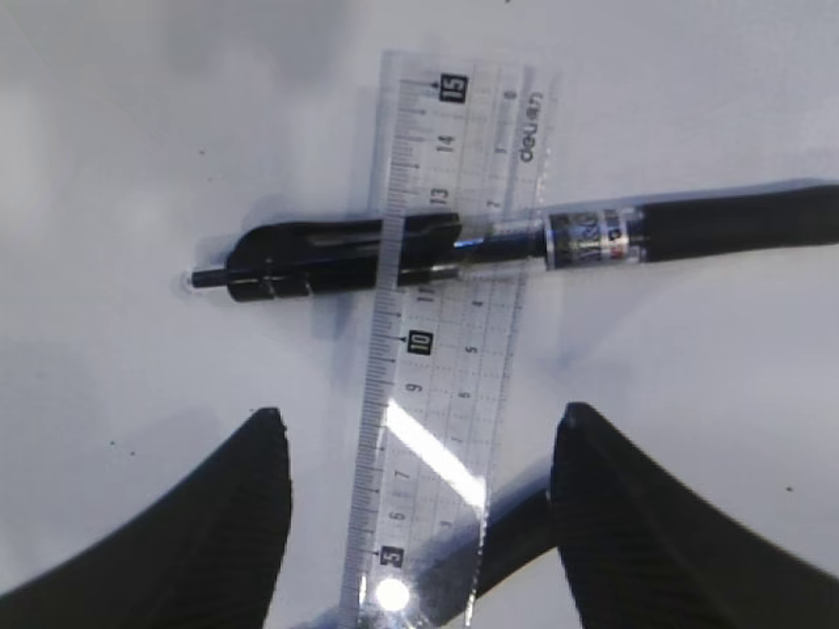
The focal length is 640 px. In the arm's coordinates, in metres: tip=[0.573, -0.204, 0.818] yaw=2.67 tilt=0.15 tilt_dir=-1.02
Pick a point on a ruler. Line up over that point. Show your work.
Ruler: pixel (441, 341)
Going straight down, the gripper lands at: (422, 389)
Offset right in the image ≈ 0.003 m
Offset up in the image ≈ 0.011 m
Image right, in the arm's axes = (cos(yaw), sin(yaw)) = (cos(2.67), sin(2.67)) = (-0.891, 0.454)
Image up, in the arm's axes = (-sin(yaw), cos(yaw)) = (-0.454, -0.891)
Move = offset right × image right + offset up × image up = 0.003 × (-0.891, 0.454) + 0.011 × (-0.454, -0.891) = (-0.008, -0.008) m
Goal = tip + move = (0.573, -0.204) + (-0.008, -0.008) = (0.565, -0.212) m
Distance to move = √((-0.008)² + (-0.008)²) = 0.011 m
Lined up already (within 0.02 m)? 0.011 < 0.02, so yes
